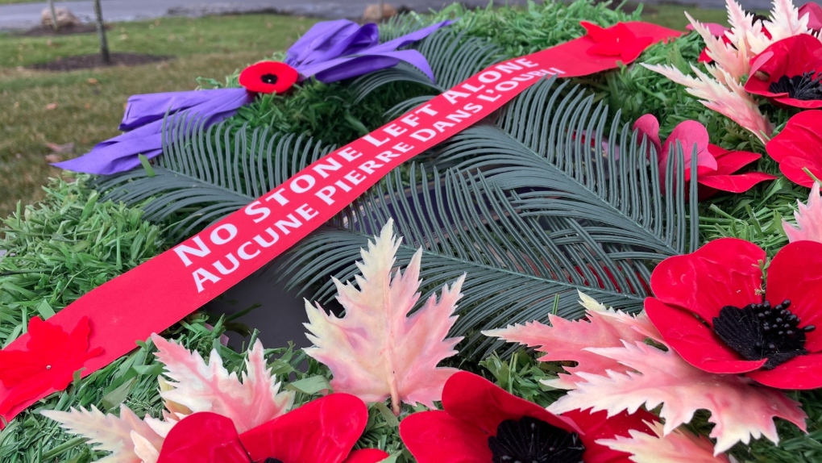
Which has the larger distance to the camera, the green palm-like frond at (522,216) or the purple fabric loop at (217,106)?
the purple fabric loop
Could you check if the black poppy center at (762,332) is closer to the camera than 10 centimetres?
no
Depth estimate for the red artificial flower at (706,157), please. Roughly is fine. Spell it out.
thirty-nine centimetres
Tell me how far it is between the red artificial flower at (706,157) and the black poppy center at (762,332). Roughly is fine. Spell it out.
thirteen centimetres
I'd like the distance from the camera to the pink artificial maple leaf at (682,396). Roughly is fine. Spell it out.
twenty-six centimetres
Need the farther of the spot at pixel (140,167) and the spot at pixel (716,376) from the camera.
the spot at pixel (140,167)
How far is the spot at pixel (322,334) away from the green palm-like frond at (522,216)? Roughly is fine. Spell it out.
thirteen centimetres
